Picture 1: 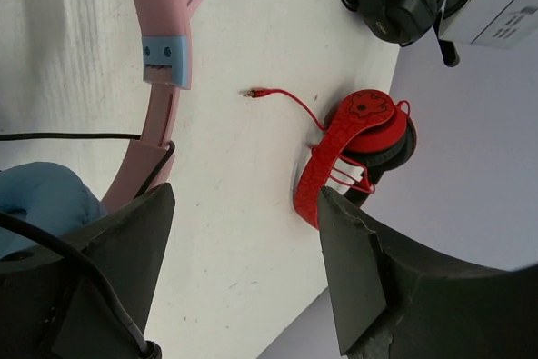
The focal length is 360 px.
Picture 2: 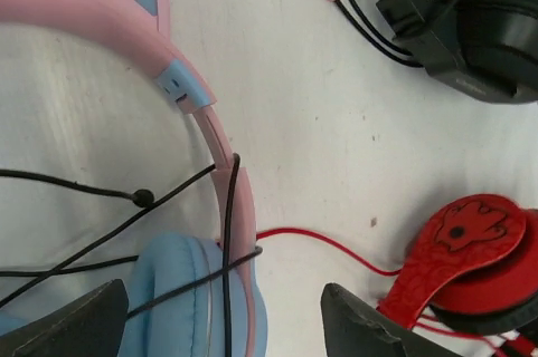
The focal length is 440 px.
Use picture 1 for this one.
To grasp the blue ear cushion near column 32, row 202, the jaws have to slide left.
